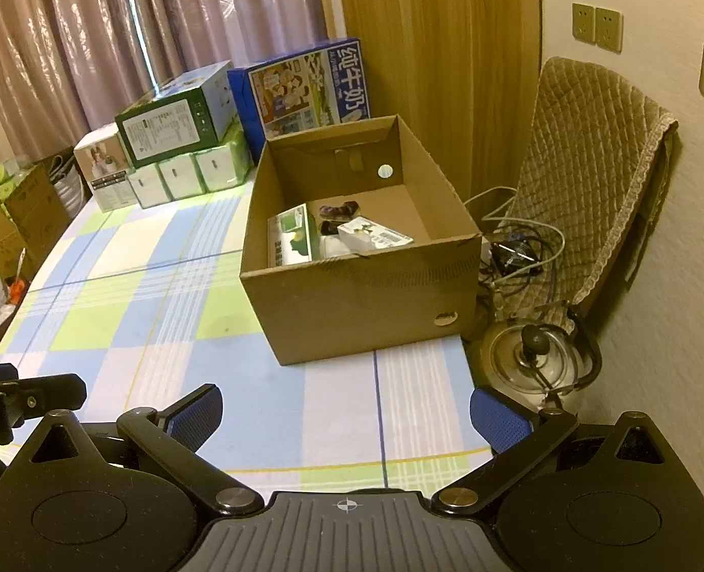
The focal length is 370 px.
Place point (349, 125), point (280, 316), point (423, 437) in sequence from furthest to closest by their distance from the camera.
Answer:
point (349, 125)
point (280, 316)
point (423, 437)

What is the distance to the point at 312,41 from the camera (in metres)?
1.410

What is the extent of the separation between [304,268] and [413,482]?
208 mm

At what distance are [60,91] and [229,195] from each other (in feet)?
4.948

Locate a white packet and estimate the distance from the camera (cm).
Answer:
(373, 237), 48.0 cm

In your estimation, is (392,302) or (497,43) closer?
(392,302)

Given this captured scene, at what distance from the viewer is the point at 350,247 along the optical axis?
1.610 feet

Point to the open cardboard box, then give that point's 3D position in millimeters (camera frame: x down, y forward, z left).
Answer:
(362, 291), at (5, 345, -9)

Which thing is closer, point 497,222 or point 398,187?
point 398,187

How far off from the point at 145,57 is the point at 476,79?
141.7 cm

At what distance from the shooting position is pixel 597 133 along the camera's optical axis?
1.979 feet

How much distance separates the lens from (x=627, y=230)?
585mm

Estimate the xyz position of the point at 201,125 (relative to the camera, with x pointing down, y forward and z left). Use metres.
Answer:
(-0.311, 0.647, 0.288)

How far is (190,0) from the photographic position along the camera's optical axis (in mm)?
1193

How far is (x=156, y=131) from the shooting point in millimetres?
641

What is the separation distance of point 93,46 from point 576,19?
6.188ft

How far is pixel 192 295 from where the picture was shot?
0.521 metres

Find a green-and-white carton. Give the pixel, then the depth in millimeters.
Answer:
[292,240], 450 millimeters

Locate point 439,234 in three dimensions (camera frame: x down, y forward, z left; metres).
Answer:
(-0.065, 0.472, -0.110)

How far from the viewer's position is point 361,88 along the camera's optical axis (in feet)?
2.577
